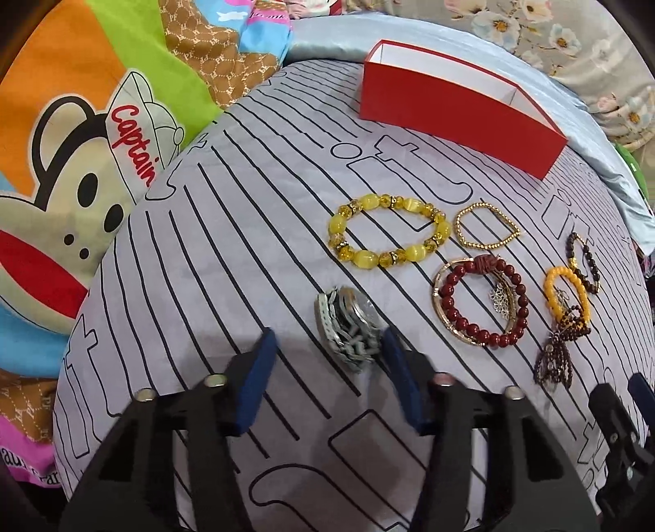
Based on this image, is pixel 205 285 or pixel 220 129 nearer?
pixel 205 285

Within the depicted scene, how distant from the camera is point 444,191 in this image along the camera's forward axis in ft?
0.58

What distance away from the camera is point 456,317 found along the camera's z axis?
0.412ft

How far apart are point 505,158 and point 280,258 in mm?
252

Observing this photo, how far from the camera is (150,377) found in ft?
0.35

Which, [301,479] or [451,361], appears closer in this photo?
[301,479]

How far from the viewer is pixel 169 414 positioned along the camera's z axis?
0.196 ft

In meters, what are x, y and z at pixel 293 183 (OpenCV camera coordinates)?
(-0.024, -0.059, 0.173)

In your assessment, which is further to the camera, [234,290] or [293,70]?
[293,70]

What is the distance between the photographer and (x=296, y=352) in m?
0.12

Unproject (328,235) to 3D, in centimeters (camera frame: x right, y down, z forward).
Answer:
(0.1, -1.8, 15.4)

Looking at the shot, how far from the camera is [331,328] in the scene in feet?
0.39

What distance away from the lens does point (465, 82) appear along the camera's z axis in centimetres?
26.7

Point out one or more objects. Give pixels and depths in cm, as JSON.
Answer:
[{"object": "watch", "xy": [348, 327], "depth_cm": 11.8}]

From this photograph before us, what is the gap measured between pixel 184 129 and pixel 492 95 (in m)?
0.43

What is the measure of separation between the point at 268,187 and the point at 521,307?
7.56 inches

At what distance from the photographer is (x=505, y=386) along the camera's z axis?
108 mm

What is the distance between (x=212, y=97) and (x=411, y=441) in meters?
0.43
